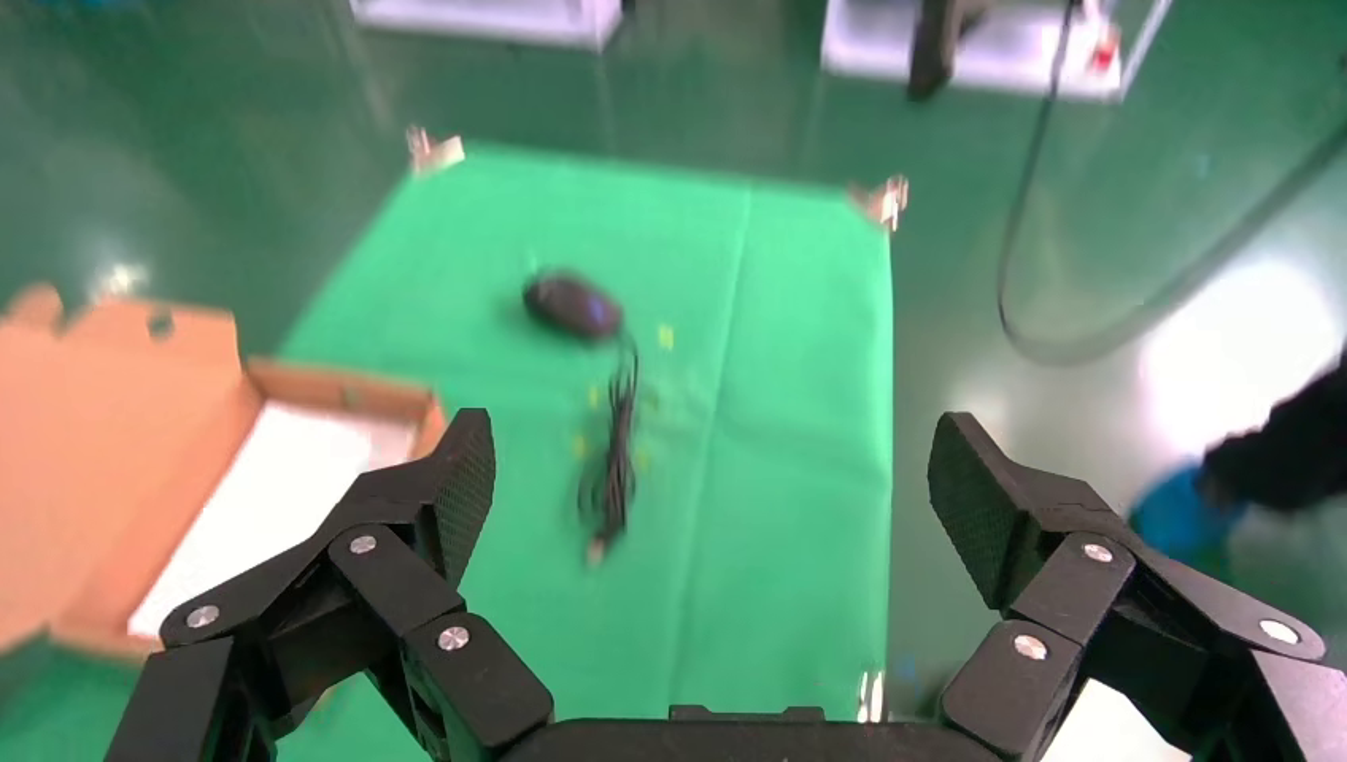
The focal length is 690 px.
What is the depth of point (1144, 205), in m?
1.917
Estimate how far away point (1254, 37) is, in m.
2.536
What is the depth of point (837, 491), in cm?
58.0
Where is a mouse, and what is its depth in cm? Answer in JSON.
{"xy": [572, 302], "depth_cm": 67.8}
